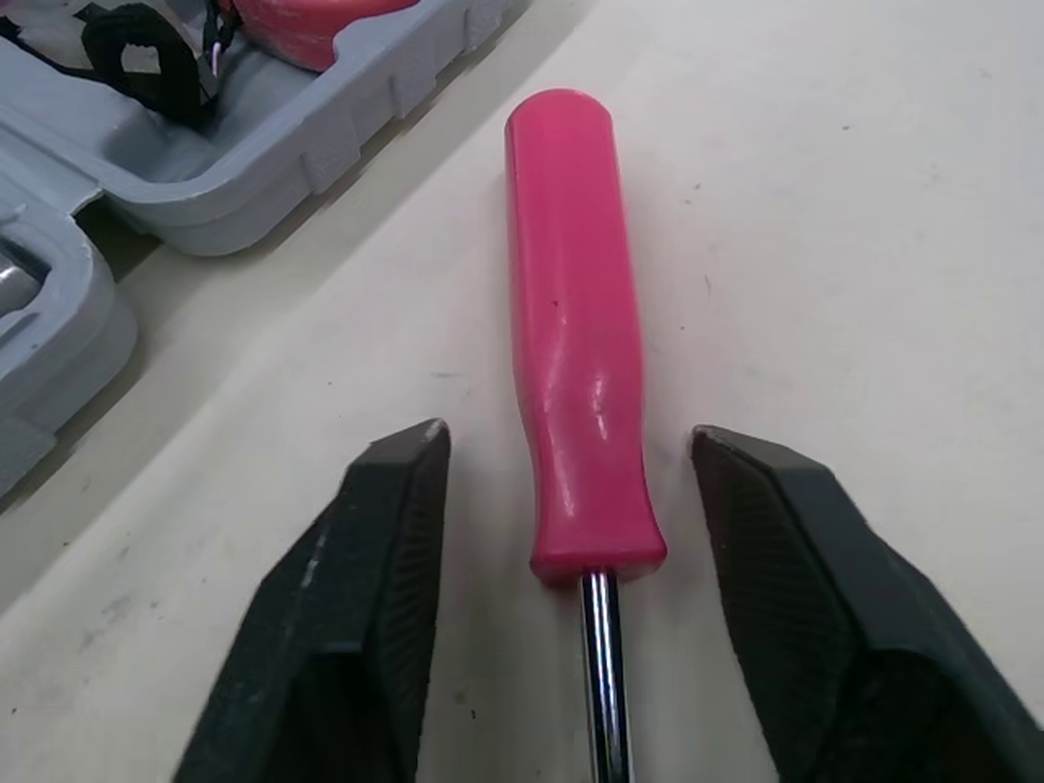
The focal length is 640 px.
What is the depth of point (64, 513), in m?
0.10
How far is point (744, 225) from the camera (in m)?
0.12
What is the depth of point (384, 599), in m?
0.06
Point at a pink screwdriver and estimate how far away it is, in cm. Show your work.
Position in the image: (575, 309)
Edges: (529, 441), (641, 431)
Apparent size = √((641 − 529)² + (441 − 431)²) = 112 px
Physical size ≈ 1.6 cm
Distance = focal length × physical size ÷ apparent size = 640 × 1.6 ÷ 112 = 9.1 cm
